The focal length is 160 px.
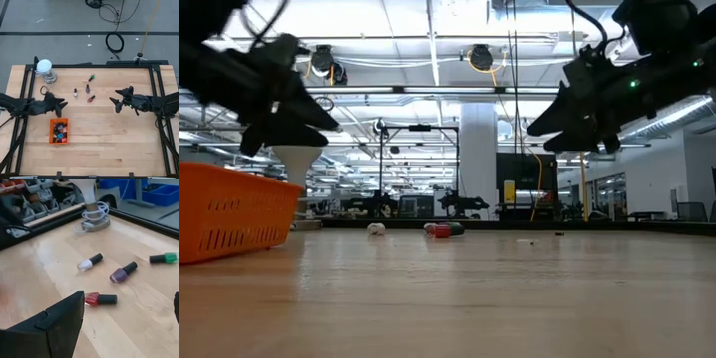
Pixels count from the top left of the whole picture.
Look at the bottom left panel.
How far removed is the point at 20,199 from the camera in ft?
1.262

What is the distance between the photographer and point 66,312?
7.8 cm

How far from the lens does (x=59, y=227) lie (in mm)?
619

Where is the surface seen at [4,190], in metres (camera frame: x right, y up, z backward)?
(-0.887, 0.831, -1.837)

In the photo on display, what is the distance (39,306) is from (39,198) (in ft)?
6.499

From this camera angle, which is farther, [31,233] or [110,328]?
[31,233]

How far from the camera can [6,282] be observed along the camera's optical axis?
0.411 metres

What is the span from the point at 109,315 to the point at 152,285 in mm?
97

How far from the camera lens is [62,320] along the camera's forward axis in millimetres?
74

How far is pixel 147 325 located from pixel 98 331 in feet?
0.244

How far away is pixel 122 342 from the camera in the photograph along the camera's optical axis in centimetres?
21.7

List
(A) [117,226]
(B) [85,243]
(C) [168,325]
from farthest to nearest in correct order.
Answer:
(A) [117,226] > (B) [85,243] > (C) [168,325]

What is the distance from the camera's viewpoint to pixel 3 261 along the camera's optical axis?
0.506 metres

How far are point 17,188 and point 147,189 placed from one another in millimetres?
2225

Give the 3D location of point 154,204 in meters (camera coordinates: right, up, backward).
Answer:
(1.157, 1.134, -2.703)

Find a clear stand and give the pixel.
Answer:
(92, 218)

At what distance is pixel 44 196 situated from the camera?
2002 mm

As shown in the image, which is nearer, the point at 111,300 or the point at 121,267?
the point at 111,300
